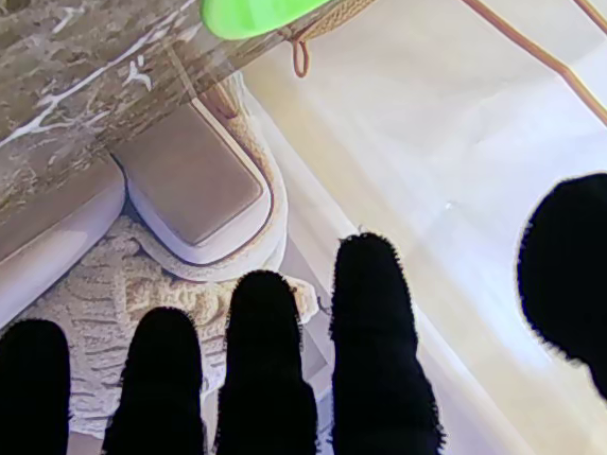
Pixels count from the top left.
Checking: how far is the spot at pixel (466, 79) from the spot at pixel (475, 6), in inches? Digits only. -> 3
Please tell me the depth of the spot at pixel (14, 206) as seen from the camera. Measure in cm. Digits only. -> 43
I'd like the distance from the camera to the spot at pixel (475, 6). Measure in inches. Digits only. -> 23
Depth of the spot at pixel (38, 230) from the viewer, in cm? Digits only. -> 45
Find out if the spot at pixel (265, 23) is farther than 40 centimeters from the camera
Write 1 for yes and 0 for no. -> 0
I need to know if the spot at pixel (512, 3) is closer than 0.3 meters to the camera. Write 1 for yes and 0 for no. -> 0
